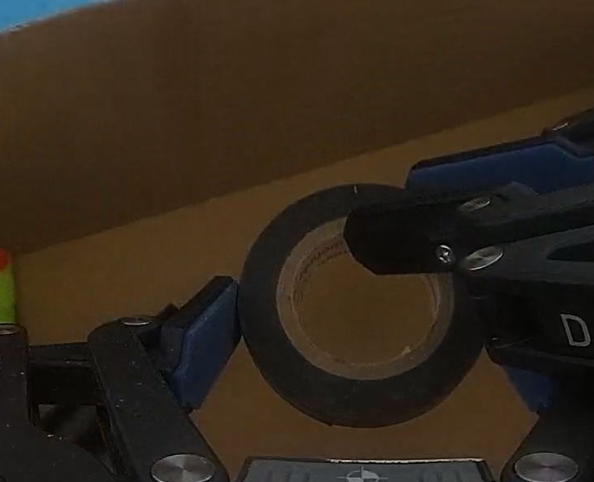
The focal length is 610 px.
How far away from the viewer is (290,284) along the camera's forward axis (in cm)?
14.9

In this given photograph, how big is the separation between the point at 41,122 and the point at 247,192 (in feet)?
0.303

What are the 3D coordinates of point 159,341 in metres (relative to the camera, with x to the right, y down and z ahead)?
(-0.026, 0.019, 0.112)

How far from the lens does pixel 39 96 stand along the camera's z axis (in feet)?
0.466

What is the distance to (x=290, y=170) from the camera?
8.90 inches

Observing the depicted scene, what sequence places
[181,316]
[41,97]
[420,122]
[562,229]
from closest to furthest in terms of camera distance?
[562,229]
[181,316]
[41,97]
[420,122]

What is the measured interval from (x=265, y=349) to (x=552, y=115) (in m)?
0.178

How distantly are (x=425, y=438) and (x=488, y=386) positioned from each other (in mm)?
30

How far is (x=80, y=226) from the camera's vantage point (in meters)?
0.209

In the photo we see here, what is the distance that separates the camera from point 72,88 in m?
0.144

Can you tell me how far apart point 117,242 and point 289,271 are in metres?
0.093

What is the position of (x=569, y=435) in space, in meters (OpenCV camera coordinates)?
(0.033, 0.025, 0.069)

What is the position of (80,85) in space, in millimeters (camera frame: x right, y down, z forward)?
(-55, -37, 144)

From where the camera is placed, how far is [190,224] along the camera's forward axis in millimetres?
222

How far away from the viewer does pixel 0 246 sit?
0.201 metres

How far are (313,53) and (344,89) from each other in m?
0.025

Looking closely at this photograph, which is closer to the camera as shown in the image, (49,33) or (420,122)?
(49,33)

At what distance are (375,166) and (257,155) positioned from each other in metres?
0.051

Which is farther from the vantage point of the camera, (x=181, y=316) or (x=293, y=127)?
(x=293, y=127)

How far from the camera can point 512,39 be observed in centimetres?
19.3

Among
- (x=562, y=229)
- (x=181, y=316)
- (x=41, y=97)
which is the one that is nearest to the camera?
(x=562, y=229)

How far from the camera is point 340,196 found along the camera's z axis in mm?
158

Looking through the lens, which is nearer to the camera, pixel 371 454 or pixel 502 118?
pixel 371 454
